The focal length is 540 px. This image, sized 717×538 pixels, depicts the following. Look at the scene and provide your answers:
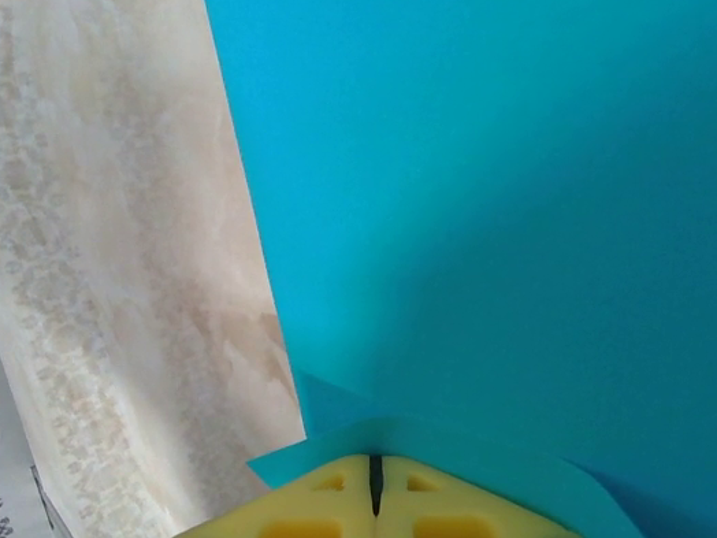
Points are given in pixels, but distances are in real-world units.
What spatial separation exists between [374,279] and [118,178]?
0.338 feet

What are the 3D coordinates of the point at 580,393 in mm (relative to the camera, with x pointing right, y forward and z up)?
(26, 60, -14)

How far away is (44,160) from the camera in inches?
8.13

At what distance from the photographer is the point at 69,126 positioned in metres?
0.173

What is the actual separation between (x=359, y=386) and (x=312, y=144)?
0.041 meters

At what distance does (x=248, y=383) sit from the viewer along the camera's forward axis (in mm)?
127

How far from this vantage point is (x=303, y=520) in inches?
2.77

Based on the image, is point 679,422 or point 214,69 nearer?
point 679,422

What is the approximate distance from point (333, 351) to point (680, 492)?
0.057 m

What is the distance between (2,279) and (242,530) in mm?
377

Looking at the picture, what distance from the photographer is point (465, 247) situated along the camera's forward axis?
0.067 m

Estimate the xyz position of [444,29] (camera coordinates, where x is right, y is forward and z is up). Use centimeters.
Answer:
(1.0, 6.1, 2.7)

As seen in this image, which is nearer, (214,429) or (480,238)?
(480,238)

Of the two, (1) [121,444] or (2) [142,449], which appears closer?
(2) [142,449]

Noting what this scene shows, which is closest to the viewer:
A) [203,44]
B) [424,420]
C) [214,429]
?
[424,420]

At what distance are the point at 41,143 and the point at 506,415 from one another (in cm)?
20.2

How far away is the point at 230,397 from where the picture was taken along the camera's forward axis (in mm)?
136

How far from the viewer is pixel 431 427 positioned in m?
0.081

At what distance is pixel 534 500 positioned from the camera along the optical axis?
0.228 feet

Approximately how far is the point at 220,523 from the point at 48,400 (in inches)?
13.95

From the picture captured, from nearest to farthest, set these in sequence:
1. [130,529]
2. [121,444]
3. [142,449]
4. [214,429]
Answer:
1. [214,429]
2. [142,449]
3. [121,444]
4. [130,529]

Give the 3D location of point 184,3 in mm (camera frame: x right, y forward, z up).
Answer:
(-33, 103, 50)

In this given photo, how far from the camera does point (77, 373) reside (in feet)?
0.876
